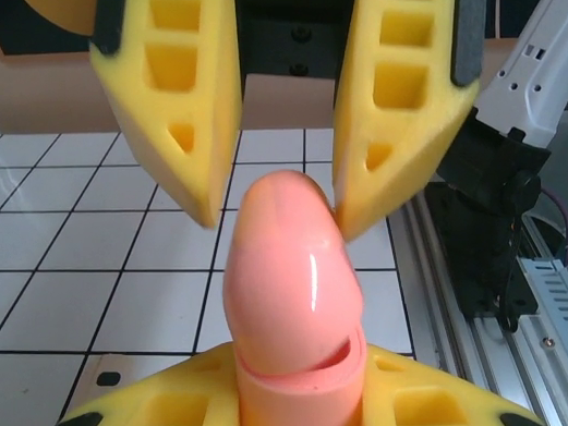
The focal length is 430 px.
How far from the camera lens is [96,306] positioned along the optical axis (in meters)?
0.442

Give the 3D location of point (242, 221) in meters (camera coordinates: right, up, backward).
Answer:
(-0.007, -0.001, -0.074)

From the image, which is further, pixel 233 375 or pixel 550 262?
pixel 550 262

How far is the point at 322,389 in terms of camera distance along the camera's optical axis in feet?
0.204

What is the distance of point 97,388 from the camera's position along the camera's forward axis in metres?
0.352

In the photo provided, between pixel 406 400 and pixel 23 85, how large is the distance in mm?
837

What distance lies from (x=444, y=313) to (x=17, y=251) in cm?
48.1

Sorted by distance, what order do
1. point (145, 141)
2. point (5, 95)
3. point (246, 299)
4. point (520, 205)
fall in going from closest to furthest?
1. point (246, 299)
2. point (145, 141)
3. point (520, 205)
4. point (5, 95)

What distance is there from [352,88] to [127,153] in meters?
0.625

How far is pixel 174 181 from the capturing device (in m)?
0.086

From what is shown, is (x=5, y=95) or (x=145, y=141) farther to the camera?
(x=5, y=95)

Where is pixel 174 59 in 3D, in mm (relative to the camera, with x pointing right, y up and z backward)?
(-22, 32, -88)

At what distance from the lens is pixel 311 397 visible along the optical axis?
62 mm

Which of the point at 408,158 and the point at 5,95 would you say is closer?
the point at 408,158

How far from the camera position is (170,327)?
419mm

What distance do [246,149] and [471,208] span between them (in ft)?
1.107

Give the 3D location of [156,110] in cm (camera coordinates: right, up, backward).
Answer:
(-2.5, 2.0, -8.4)

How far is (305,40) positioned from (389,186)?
76 millimetres

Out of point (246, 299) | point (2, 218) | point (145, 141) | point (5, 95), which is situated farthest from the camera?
point (5, 95)

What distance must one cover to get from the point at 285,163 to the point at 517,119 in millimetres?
322

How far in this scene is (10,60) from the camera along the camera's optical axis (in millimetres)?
697

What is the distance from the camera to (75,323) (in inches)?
16.86

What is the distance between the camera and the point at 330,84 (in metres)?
0.699
